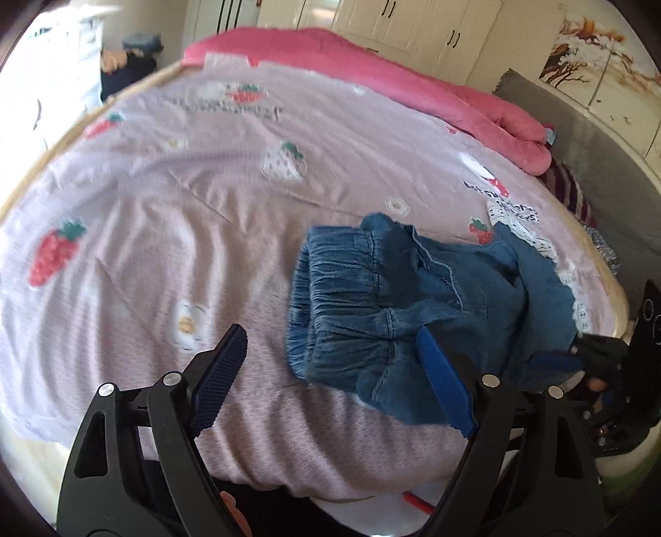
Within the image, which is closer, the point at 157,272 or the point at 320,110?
the point at 157,272

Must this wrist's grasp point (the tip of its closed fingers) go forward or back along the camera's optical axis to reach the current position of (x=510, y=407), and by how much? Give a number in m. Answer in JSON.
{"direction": "back", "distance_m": 0.077}

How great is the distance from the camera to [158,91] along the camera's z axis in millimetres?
348

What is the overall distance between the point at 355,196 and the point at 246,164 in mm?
134

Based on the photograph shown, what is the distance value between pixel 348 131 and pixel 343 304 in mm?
356

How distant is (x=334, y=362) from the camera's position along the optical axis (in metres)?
0.125

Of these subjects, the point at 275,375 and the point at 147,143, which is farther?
the point at 147,143

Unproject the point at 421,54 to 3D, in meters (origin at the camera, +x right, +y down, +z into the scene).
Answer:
(0.974, -2.230, 1.886)

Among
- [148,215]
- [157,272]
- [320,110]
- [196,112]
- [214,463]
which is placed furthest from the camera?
[320,110]

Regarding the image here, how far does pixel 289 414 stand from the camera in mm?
138

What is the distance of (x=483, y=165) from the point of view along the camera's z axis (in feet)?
1.760

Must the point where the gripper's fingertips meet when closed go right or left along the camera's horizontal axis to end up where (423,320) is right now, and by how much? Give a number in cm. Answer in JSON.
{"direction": "right", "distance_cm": 5.4}

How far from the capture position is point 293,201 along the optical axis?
25.3 cm

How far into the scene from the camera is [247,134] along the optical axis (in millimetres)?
306

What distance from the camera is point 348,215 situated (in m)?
0.266

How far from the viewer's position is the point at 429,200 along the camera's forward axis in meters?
0.343

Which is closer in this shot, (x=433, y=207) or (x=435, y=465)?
(x=435, y=465)

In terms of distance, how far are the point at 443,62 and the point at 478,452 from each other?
3.189m

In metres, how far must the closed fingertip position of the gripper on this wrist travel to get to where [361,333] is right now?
0.017

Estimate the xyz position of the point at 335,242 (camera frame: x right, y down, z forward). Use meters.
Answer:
(0.003, -0.014, 0.159)

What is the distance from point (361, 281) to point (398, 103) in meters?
0.692

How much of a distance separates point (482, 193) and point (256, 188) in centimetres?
42.8

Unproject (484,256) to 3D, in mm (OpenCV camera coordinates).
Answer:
(174, -9, 248)

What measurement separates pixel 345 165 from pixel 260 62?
0.508 meters

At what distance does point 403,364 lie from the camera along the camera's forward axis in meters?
0.126

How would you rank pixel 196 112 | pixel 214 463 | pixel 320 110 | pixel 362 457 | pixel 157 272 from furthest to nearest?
pixel 320 110 > pixel 196 112 > pixel 157 272 > pixel 362 457 > pixel 214 463

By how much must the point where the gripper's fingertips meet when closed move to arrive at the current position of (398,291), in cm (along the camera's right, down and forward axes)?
(4.2, -1.8, 2.3)
